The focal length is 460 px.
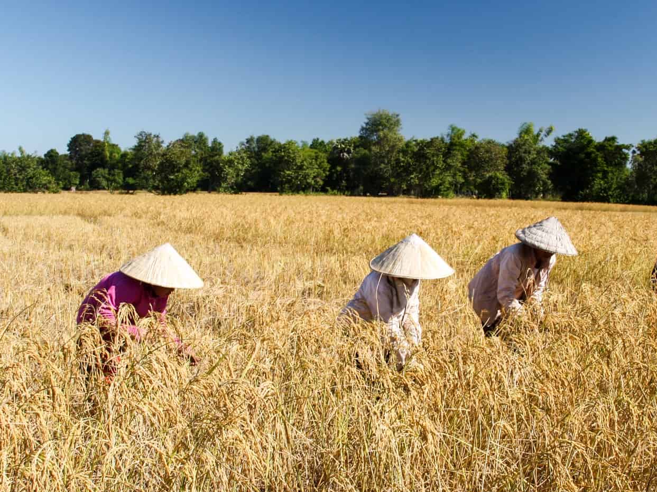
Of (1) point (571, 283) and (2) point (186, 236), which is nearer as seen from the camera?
(1) point (571, 283)

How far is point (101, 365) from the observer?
7.25 feet

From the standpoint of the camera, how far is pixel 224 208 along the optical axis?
20.5 metres

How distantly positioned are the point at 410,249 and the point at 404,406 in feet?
4.63

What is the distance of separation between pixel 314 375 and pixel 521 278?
2.40 metres

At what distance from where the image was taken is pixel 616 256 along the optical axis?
931 centimetres

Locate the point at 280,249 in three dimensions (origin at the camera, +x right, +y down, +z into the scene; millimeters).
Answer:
(-1065, 99, 10116)

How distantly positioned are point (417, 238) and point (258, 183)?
67.0 metres

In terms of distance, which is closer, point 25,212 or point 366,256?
point 366,256

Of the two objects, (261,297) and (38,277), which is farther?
(38,277)

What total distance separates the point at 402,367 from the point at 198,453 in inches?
64.6

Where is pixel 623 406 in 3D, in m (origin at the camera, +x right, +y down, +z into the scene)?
(1.54, 0.84, 2.46)

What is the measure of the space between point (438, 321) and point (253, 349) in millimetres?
2097

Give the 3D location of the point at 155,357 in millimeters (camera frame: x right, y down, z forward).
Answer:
(-826, 530, 2149)

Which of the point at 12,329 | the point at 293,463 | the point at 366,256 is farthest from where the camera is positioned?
the point at 366,256

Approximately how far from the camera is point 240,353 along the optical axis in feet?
8.90

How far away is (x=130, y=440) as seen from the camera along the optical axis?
6.39 feet

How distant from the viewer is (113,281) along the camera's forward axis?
3.33 m

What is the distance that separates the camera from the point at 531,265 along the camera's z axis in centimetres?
415

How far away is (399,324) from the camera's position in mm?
3327

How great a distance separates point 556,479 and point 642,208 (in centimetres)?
4296

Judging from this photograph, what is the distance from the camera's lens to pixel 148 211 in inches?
774

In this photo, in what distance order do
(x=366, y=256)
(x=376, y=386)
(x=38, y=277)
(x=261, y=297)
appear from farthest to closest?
(x=366, y=256) > (x=38, y=277) > (x=261, y=297) > (x=376, y=386)
